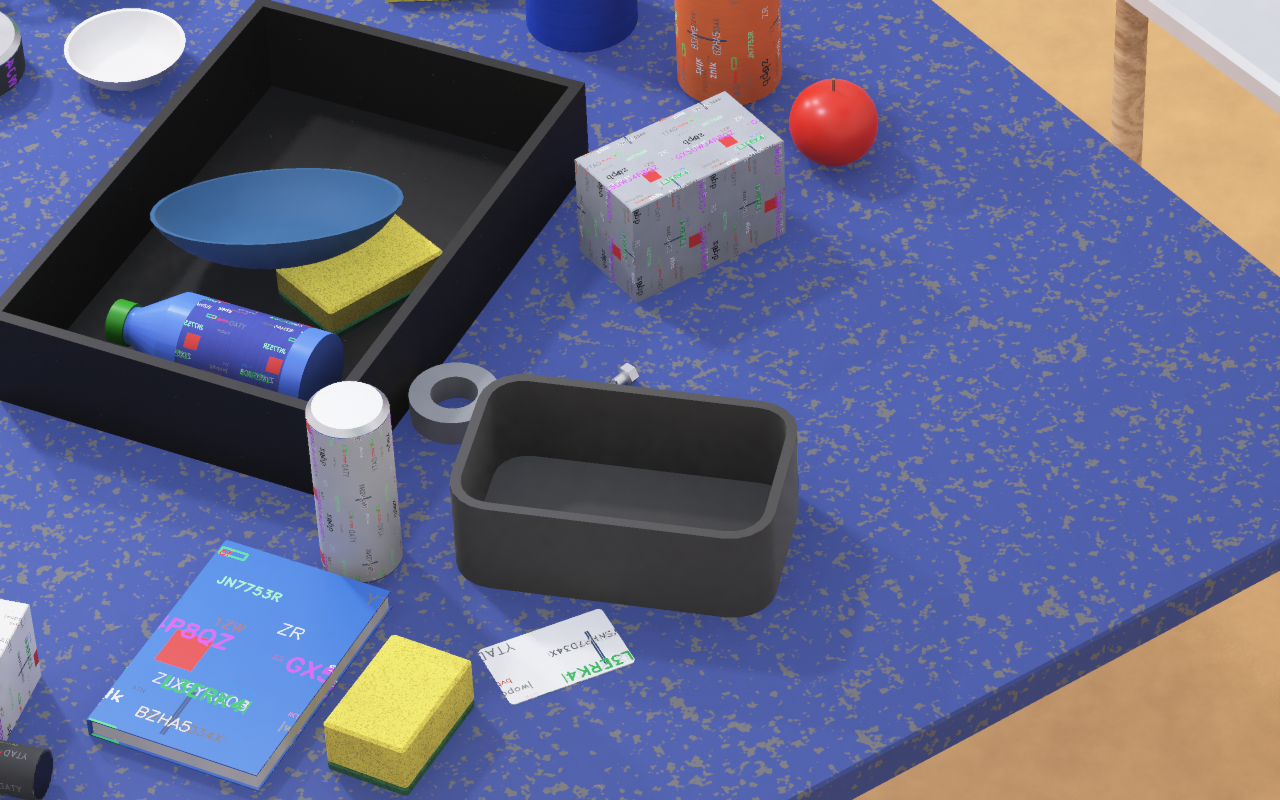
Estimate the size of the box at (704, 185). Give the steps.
Actual span ≈ 15.6 cm
Edges: (579, 243), (783, 150)
Apparent span = sqrt((783 - 579)^2 + (243 - 150)^2) = 224 px
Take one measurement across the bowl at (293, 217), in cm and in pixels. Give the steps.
Actual span ≈ 16.5 cm
Edges: (155, 226), (396, 211)
Apparent span = sqrt((396 - 155)^2 + (226 - 211)^2) = 241 px
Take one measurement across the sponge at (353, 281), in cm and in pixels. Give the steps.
Actual span ≈ 10.5 cm
Edges: (294, 309), (433, 245)
Apparent span = sqrt((433 - 294)^2 + (309 - 245)^2) = 153 px
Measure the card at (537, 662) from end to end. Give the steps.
Actual span ≈ 8.5 cm
Edges: (494, 678), (617, 635)
Apparent span = sqrt((617 - 494)^2 + (678 - 635)^2) = 130 px
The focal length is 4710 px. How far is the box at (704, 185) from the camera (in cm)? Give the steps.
Depth = focal length * actual span / apparent span = 4710 * 15.6 / 224 = 328.0 cm
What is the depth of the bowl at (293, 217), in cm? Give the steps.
Depth = focal length * actual span / apparent span = 4710 * 16.5 / 241 = 322.5 cm
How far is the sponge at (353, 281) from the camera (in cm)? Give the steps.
Depth = focal length * actual span / apparent span = 4710 * 10.5 / 153 = 323.2 cm
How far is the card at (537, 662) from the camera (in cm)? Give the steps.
Depth = focal length * actual span / apparent span = 4710 * 8.5 / 130 = 308.0 cm
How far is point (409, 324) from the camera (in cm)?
311.3
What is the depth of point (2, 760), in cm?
287.5
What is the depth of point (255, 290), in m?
3.243
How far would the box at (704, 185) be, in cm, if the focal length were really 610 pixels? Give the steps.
Depth = focal length * actual span / apparent span = 610 * 15.6 / 224 = 42.5 cm
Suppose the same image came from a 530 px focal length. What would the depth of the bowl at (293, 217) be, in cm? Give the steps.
Depth = focal length * actual span / apparent span = 530 * 16.5 / 241 = 36.3 cm
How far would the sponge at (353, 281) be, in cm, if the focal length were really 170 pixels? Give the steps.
Depth = focal length * actual span / apparent span = 170 * 10.5 / 153 = 11.7 cm
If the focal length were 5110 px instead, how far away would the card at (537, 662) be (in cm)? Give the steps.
Depth = focal length * actual span / apparent span = 5110 * 8.5 / 130 = 334.1 cm
